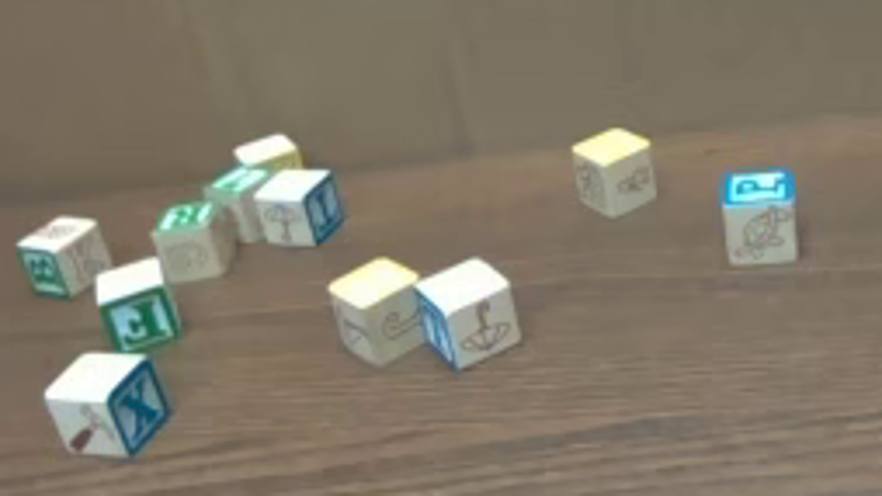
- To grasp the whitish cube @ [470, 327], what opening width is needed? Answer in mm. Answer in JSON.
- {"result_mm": 36}
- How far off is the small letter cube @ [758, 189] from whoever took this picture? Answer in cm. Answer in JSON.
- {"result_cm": 48.3}
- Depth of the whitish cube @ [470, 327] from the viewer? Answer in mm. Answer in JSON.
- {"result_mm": 453}
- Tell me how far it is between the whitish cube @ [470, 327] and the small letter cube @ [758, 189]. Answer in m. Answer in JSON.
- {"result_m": 0.137}
